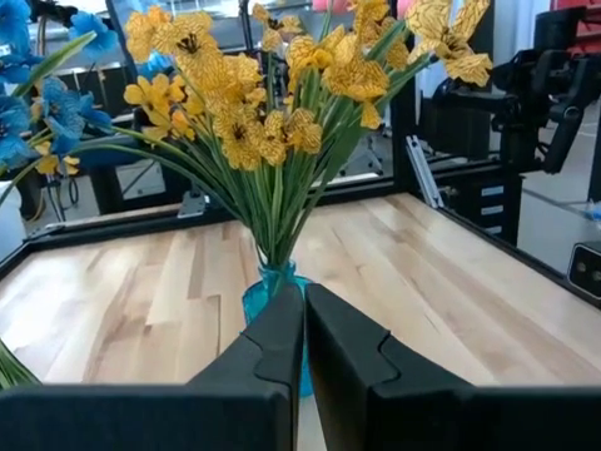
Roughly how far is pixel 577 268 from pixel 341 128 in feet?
1.123

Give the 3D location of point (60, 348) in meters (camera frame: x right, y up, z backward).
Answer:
(-0.266, -0.137, -0.425)

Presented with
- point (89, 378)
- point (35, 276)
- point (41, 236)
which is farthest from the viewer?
point (41, 236)

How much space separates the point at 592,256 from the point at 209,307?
398mm

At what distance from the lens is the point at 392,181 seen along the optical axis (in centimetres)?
82.1

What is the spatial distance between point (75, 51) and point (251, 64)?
13.7 cm

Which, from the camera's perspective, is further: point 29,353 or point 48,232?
point 48,232

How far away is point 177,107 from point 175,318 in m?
0.276

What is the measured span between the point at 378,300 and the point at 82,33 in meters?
0.378

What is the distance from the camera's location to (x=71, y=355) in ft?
1.349

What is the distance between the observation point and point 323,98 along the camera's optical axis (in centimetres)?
20.2

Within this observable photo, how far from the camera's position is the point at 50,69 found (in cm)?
23.2

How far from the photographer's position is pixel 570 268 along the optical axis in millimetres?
436

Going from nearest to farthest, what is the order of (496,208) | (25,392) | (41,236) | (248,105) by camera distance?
1. (25,392)
2. (248,105)
3. (41,236)
4. (496,208)

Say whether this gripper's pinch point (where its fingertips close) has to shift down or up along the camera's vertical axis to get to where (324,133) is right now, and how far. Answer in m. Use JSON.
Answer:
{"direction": "up", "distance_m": 0.069}

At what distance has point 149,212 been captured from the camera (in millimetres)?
809

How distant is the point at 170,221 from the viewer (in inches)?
29.38

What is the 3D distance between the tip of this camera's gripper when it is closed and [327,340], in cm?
3.1

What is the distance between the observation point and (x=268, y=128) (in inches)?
8.10

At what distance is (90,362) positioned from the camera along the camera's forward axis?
0.397 metres

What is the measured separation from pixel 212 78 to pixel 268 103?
0.103ft

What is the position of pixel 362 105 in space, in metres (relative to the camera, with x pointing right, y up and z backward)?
(0.029, 0.057, -0.197)

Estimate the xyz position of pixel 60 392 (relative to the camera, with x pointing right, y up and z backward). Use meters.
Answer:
(-0.021, -0.015, -0.033)

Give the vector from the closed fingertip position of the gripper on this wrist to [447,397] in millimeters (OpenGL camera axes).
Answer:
(13, 4, 71)

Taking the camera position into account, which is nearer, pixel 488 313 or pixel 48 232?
pixel 488 313

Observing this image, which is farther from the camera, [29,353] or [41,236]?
[41,236]

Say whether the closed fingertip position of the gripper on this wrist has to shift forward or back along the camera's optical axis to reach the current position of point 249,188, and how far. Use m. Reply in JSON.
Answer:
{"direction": "forward", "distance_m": 0.154}
